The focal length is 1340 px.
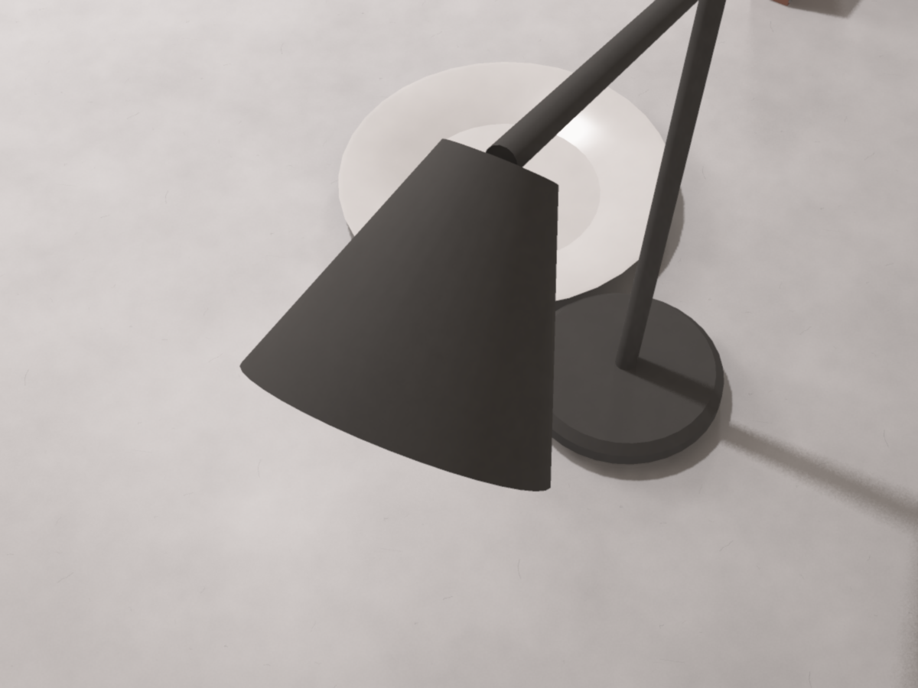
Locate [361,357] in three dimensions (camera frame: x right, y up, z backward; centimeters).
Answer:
(-2.8, -0.4, -38.9)

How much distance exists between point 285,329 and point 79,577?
0.33 meters

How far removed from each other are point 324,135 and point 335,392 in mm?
510

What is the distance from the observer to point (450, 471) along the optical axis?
384 mm

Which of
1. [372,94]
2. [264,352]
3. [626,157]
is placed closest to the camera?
[264,352]

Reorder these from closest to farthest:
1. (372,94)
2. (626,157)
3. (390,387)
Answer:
(390,387)
(626,157)
(372,94)

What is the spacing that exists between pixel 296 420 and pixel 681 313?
0.22 metres

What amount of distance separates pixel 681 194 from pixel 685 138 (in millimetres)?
201

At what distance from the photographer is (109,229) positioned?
827 mm

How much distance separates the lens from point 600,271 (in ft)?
2.55

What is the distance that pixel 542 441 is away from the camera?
414mm

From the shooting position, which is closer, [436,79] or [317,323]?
[317,323]

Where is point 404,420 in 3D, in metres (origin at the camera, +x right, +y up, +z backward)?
(-0.016, -0.022, -0.383)

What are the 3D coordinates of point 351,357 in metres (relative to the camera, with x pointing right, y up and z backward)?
(-0.031, -0.004, -0.390)

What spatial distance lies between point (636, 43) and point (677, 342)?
27.6 centimetres

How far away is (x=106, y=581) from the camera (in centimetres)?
68.3

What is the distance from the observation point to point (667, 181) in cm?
65.2

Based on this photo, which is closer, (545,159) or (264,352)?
(264,352)

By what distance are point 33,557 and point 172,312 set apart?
16.8 cm

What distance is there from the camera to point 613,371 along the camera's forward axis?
73.2 centimetres

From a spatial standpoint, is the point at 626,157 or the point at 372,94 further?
the point at 372,94

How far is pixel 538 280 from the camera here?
409 mm

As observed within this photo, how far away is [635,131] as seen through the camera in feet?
2.78
